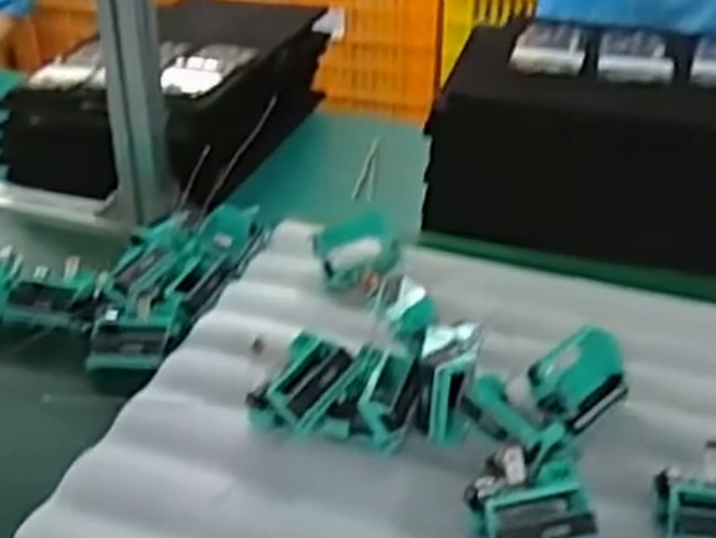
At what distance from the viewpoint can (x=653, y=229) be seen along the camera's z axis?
2.931 feet

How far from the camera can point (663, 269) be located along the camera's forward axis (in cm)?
89.9

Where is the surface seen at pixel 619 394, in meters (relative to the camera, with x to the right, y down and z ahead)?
(0.190, 0.091, 0.716)

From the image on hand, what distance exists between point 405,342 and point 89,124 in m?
0.524

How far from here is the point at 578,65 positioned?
946 mm

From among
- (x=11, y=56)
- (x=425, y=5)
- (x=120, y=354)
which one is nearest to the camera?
(x=120, y=354)

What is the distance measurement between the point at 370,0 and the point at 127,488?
1.354 meters

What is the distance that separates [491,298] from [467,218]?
17.0 centimetres

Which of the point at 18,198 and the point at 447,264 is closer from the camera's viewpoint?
the point at 447,264

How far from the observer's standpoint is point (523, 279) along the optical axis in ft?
2.741

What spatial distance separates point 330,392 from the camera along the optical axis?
0.681m

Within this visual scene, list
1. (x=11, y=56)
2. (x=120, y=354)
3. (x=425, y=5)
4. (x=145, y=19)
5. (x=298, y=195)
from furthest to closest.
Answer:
(x=11, y=56)
(x=425, y=5)
(x=298, y=195)
(x=145, y=19)
(x=120, y=354)

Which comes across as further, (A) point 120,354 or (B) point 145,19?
(B) point 145,19

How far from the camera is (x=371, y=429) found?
0.686m

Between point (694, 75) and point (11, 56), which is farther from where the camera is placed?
point (11, 56)

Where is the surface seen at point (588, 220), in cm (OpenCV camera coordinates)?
(21.5, -4.6, 91.3)

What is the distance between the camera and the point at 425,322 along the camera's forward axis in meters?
0.711

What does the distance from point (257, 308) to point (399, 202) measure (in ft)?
0.810

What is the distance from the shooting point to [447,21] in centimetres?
171.6

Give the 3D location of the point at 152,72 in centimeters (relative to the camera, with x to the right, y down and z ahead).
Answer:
(-19.6, -18.7, 91.7)

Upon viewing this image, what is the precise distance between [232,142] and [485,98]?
0.292 metres

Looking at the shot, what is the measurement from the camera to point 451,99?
0.909m

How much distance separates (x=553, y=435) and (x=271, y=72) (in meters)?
0.635
